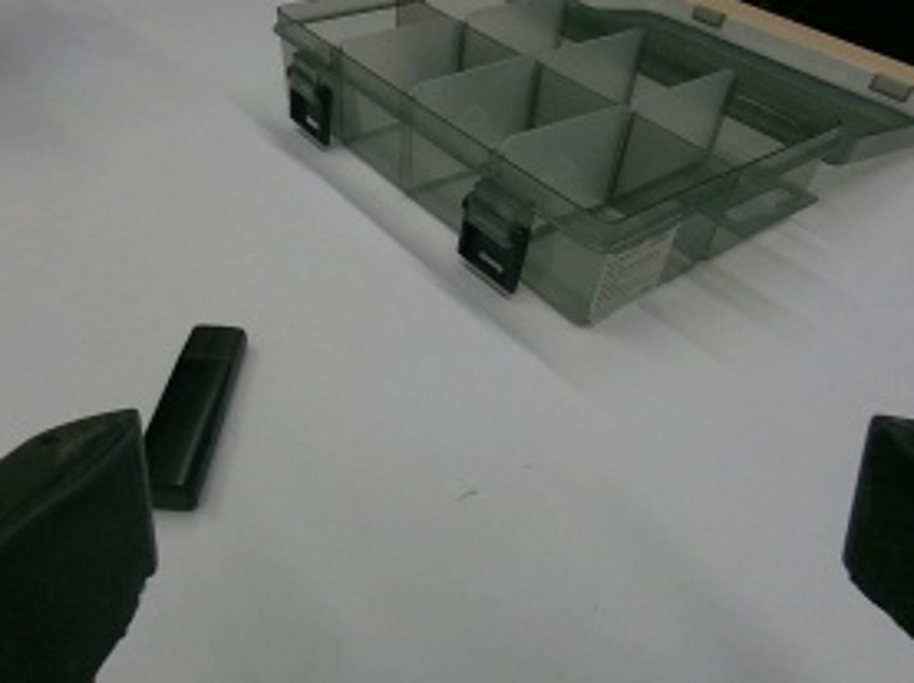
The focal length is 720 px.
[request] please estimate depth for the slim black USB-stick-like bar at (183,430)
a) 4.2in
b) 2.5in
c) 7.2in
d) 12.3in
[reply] c
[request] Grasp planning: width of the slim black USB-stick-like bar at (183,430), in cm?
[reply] 1.6cm
